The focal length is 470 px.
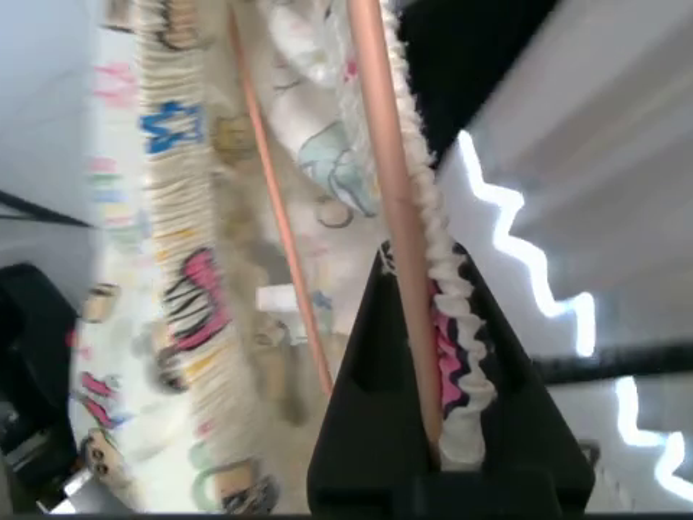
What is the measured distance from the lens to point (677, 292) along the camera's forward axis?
106.2 cm

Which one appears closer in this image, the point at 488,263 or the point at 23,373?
the point at 23,373

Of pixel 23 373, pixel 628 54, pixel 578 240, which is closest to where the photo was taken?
pixel 23 373

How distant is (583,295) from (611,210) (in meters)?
0.302

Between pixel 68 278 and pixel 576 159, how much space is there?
1.079 meters

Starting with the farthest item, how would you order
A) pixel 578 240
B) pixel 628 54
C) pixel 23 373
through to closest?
pixel 578 240, pixel 628 54, pixel 23 373

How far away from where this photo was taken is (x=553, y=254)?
4.317 ft

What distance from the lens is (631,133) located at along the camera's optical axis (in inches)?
38.28

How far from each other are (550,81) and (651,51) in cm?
22.0

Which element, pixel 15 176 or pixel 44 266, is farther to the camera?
pixel 15 176

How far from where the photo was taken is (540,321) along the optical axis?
126.7 cm

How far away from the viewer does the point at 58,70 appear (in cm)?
104.6

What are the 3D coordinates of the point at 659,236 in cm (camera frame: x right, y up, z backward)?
(73.2, 5.6, -103.4)

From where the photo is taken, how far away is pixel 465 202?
1.290 metres

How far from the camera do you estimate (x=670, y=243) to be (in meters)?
1.023

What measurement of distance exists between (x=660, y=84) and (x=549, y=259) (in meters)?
0.577

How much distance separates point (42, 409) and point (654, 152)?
1.203 meters

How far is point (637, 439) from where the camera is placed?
1231 millimetres

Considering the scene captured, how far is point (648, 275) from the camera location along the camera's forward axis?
43.81 inches

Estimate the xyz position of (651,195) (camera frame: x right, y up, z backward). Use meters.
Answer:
(0.690, 0.145, -0.998)

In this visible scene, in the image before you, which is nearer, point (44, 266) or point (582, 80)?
point (44, 266)

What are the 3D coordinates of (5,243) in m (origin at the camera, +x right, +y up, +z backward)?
(-0.489, 0.024, -0.696)

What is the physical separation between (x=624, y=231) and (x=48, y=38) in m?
1.407
